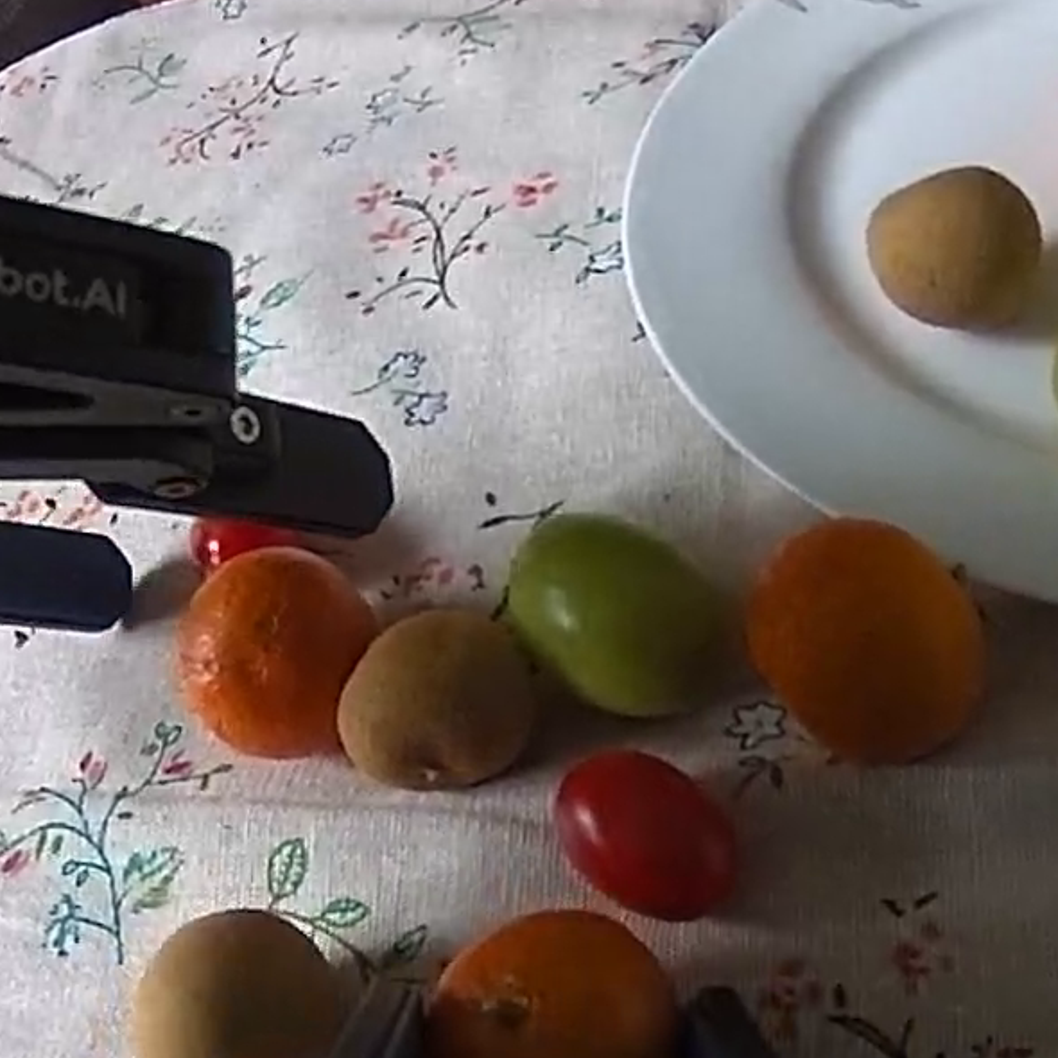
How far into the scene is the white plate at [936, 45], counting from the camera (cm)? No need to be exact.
I'd say 25 centimeters.
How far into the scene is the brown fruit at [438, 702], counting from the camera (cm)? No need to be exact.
I'd say 19 centimeters.
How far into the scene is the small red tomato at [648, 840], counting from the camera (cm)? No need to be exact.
I'd say 17 centimeters.
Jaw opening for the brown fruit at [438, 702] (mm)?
My estimate is 29 millimeters.
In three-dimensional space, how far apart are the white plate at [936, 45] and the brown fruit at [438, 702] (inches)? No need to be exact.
Close to 7 inches.
